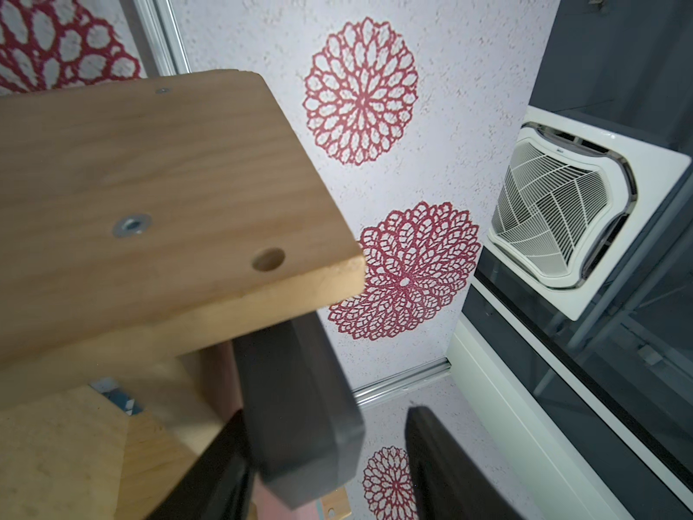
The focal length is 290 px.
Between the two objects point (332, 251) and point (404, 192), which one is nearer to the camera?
point (332, 251)

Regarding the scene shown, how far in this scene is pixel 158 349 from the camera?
0.204ft

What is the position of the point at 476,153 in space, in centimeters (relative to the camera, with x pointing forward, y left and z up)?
(49.0, -21.6, 16.8)

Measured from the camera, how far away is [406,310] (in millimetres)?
700

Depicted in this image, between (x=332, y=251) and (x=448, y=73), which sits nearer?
(x=332, y=251)

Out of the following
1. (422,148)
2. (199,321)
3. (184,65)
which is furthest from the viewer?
(422,148)

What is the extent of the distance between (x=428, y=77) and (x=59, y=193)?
0.425 meters

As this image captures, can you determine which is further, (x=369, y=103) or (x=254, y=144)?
(x=369, y=103)

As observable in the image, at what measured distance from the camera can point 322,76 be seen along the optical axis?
36.1 cm

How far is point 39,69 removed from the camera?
287 millimetres

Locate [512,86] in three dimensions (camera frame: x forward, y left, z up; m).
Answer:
(0.439, -0.247, 0.244)

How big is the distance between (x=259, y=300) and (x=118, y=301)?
2.9 centimetres

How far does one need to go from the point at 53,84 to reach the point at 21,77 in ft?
0.082

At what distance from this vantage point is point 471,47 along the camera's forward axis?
39.1cm

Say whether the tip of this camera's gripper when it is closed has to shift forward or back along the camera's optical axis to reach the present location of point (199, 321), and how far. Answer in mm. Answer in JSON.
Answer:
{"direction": "back", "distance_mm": 34}

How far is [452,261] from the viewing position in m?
0.642

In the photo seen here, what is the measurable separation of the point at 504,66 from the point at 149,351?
524mm

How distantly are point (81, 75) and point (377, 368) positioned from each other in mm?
798

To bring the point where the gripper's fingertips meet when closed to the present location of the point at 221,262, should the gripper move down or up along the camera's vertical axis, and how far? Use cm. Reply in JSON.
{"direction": "up", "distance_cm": 4.9}

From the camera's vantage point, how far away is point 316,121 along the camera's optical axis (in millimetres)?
388

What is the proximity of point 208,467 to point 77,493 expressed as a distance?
1.172 feet

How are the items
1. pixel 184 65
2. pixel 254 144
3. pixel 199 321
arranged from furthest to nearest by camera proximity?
pixel 184 65 → pixel 254 144 → pixel 199 321

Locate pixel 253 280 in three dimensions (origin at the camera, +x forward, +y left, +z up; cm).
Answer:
(6.5, 2.1, -0.4)

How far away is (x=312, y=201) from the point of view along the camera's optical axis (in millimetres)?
88

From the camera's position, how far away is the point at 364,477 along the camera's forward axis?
29.69 inches

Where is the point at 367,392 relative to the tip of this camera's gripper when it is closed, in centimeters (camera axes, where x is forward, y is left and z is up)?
(76.7, -6.0, -31.7)

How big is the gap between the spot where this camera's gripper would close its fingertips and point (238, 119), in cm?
12.9
